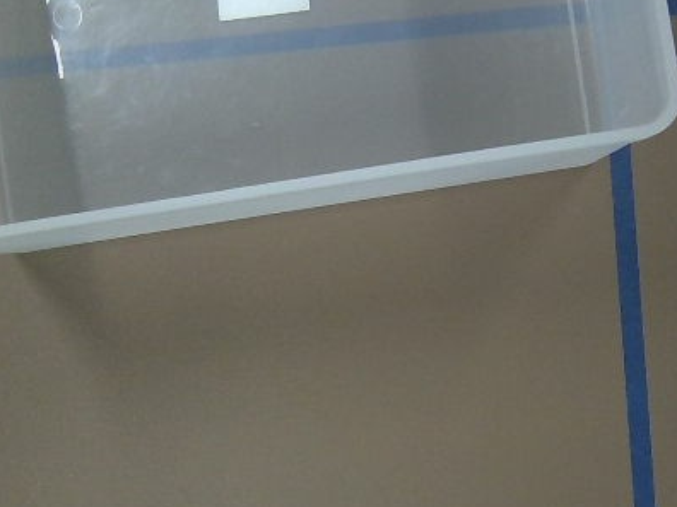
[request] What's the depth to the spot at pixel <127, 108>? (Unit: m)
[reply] 0.411 m
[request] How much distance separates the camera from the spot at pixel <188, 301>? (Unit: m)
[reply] 0.399 m
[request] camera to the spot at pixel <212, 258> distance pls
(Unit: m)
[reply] 0.398 m
